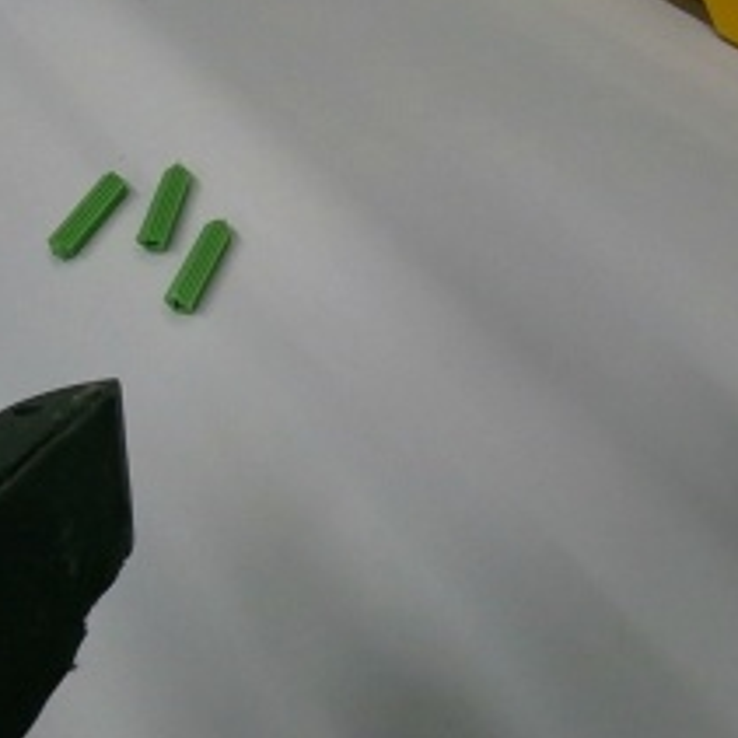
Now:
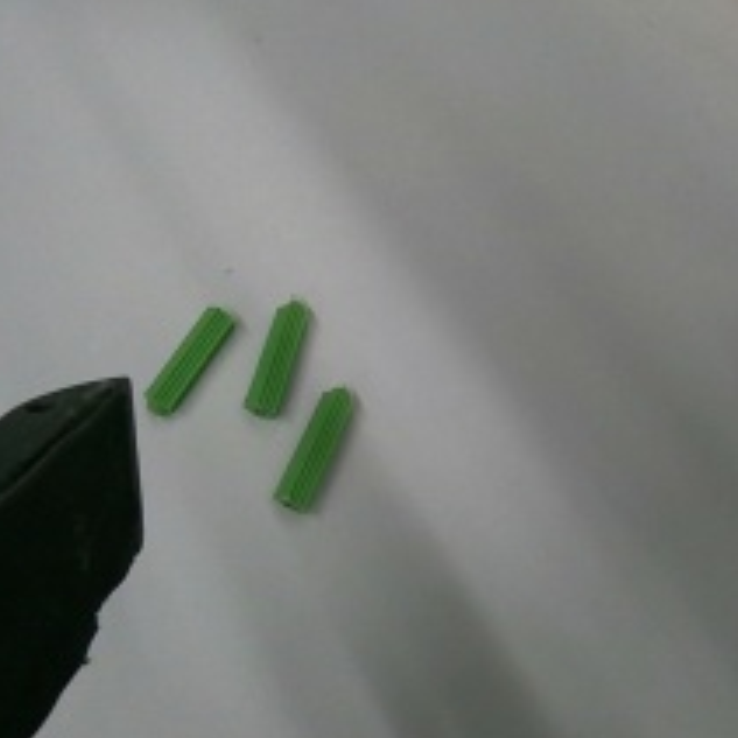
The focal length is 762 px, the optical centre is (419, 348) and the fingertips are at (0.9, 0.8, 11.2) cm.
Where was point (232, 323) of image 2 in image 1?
[124, 187]
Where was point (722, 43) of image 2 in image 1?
out of view
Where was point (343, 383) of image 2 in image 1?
[222, 217]
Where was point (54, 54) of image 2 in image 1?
out of view
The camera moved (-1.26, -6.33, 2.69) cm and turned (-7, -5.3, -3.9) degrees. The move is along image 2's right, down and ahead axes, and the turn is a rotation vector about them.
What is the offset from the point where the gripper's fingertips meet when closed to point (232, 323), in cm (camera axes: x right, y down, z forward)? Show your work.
Match in image 1: (124, 187)
Lens distortion: small
Without the rotation = (124, 187) rotated by (7, 5.3, 3.9) degrees = (208, 76)
Parallax in y = 76 − 323 = -247 px
Pixels from centre = 76 − 348 = -272 px
Depth = (focal length × move down − pixels from centre × move ahead) ÷ parallax = (762 × (-6.33) − (-272) × 2.69) ÷ (-247) = (-4823.46 − (-731.68)) ÷ (-247) = -4091.78 ÷ (-247) = 16.6 cm
Right of the camera = (x − centre x) × depth ÷ focal length = (232 − 419) × 16.6 ÷ 762 = -4.1 cm
Down from the camera = (y − centre y) × depth ÷ focal length = (323 − 348) × 16.6 ÷ 762 = -0.5 cm
Offset = (right, down, depth) − fingertips = (-4.1, -0.5, 16.6) − (0.9, 0.8, 11.2) = (-5.0, -1.3, 5.4) cm
Between the fingers? no
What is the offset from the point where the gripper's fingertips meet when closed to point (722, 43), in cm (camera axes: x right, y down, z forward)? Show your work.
Match in image 1: out of view, so can't triangulate
Depth ≈ 19.0 cm
Right of the camera = (x − centre x) × depth ÷ focal length = (722 − 419) × 19.0 ÷ 762 = 7.6 cm
Down from the camera = (y − centre y) × depth ÷ focal length = (43 − 348) × 19.0 ÷ 762 = -7.6 cm
Offset = (right, down, depth) − fingertips = (7.6, -7.6, 19.0) − (0.9, 0.8, 11.2) = (6.7, -8.4, 7.8) cm
Between the fingers? no
